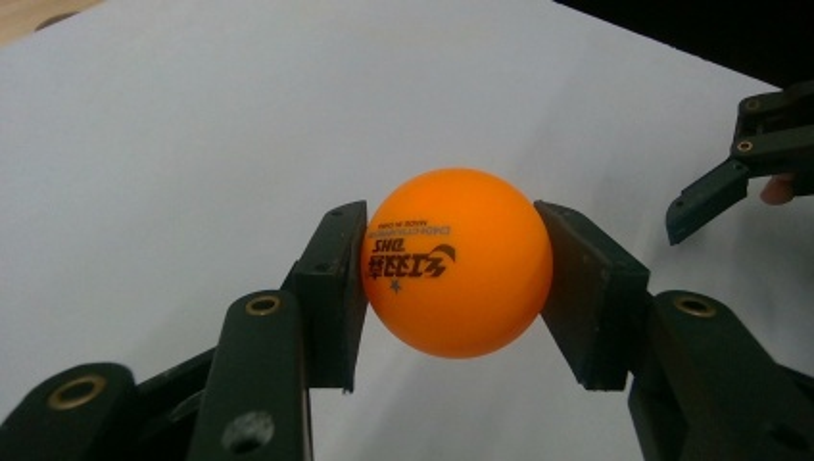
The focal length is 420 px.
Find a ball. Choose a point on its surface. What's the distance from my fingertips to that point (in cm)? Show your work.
Where the fingertips would meet: pixel (444, 238), depth ≈ 11.2 cm
Ball: pixel (457, 264), depth ≈ 8.2 cm
Forward = object depth - fingertip depth = 8.2 - 11.2 = -3.0 cm
Right of the fingertips ≈ 0.0 cm
Down from the fingertips ≈ 0.5 cm
Straight-line distance = √(forward² + right² + down²) = √((-3.0)² + 0.0² + 0.5²) = 3.0 cm
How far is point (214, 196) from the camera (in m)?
0.201
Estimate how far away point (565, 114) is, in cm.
27.1
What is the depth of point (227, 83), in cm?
24.5
